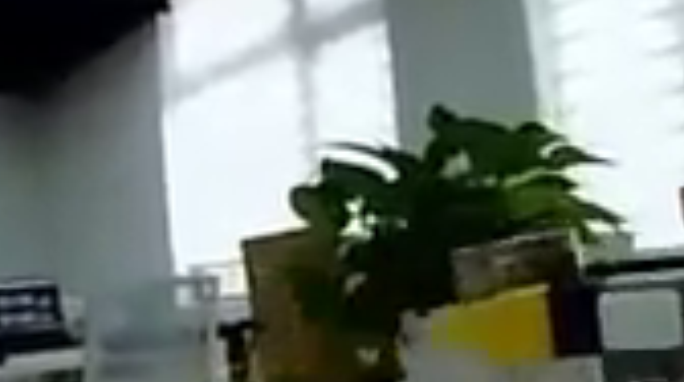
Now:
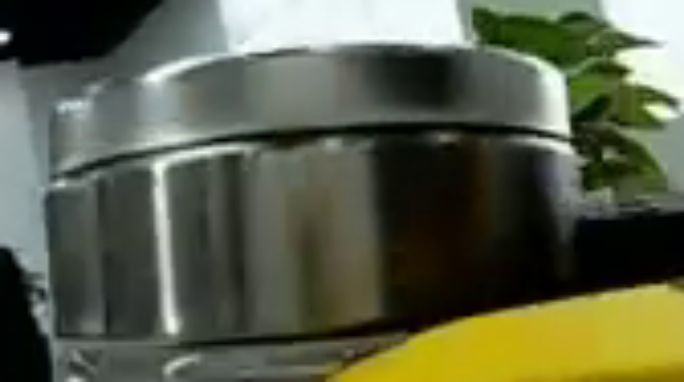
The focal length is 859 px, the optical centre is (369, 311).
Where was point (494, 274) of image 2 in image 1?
moved
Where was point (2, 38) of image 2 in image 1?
out of view
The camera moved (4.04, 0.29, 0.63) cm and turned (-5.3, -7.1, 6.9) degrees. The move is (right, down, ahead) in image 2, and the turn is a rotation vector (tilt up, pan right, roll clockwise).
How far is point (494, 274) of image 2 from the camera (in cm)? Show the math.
In image 1: it moved, so can't triangulate
Depth by eye ~ 7.5 cm
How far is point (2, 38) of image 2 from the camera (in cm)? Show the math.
In image 1: out of view, so can't triangulate
Depth by eye ~ 500.3 cm
